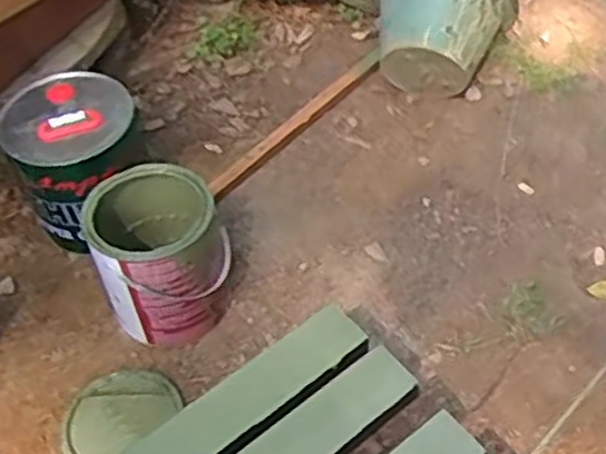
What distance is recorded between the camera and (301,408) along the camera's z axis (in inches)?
29.01

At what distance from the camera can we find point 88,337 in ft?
3.793

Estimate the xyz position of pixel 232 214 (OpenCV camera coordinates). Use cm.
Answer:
(-11.0, -1.9, 128.2)

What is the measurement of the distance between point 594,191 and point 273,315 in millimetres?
555

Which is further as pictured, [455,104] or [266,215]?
[455,104]

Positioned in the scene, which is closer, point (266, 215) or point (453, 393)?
point (453, 393)

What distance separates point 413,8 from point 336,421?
836 millimetres

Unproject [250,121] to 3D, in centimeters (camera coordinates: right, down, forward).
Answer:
(-9.0, -18.1, 141.5)

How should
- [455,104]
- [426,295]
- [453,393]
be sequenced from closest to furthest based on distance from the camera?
[453,393]
[426,295]
[455,104]

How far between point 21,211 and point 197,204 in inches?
12.26

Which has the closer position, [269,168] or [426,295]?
[426,295]

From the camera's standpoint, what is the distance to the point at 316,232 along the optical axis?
1248 mm

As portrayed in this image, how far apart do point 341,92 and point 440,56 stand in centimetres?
20.4

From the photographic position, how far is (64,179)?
44.19 inches

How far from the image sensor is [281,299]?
1.166 metres

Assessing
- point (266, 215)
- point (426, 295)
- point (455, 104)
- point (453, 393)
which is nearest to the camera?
point (453, 393)

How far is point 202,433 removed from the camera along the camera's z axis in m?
0.720

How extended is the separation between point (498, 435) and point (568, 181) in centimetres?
48.1

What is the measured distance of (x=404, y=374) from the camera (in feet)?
2.462

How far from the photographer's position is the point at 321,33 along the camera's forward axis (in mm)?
1560

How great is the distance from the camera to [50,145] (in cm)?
113.5

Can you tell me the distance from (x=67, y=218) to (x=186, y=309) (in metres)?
0.246

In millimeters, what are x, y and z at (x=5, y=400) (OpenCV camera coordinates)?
(-396, 232, 1093)
